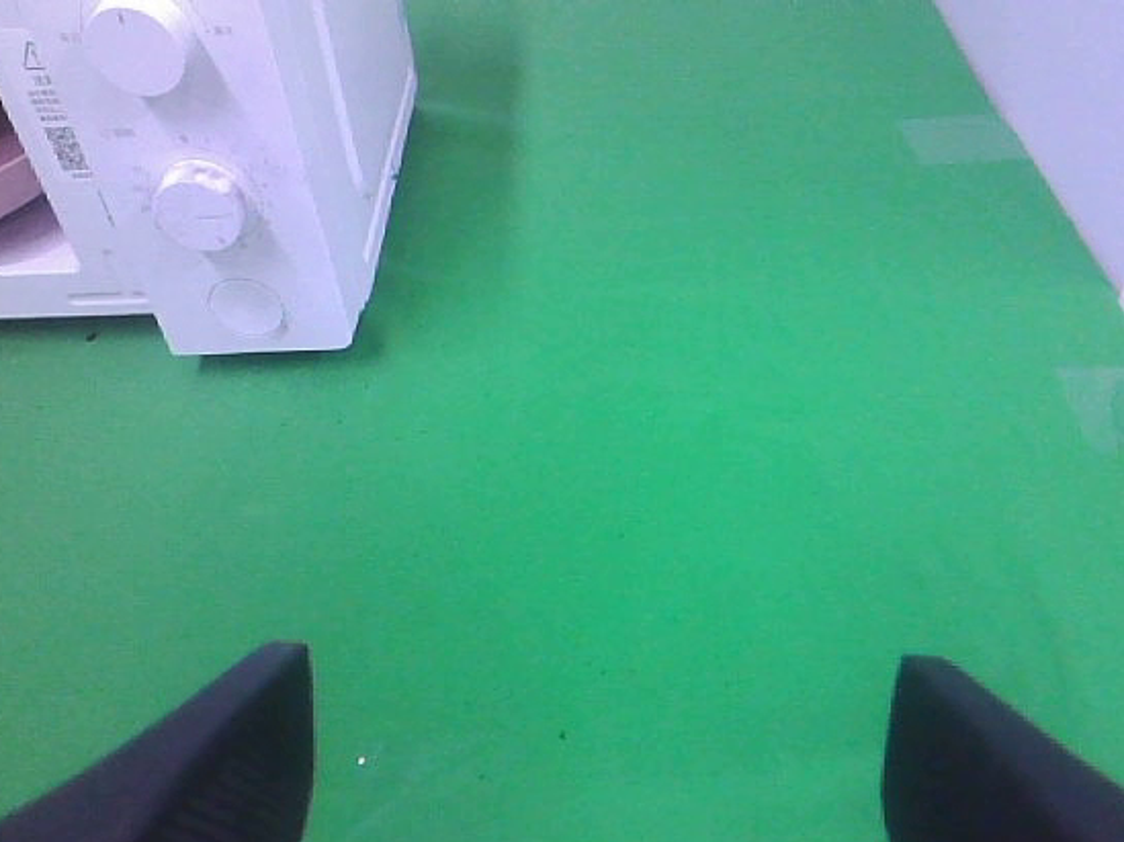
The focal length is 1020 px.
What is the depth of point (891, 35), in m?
0.76
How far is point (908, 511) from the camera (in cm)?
46.4
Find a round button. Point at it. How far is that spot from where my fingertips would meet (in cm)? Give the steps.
Where the fingertips would meet: at (609, 719), depth ≈ 12.0 cm
Round button: at (138, 41), depth ≈ 39.0 cm
Forward = object depth - fingertip depth = 39.0 - 12.0 = 27.0 cm
Right of the fingertips ≈ -17.8 cm
Down from the fingertips ≈ -18.6 cm
Total distance = √(forward² + right² + down²) = √(27.0² + (-17.8)² + (-18.6)²) = 37.3 cm
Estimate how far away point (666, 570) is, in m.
0.45
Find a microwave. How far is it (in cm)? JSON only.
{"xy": [183, 162], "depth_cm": 44.2}
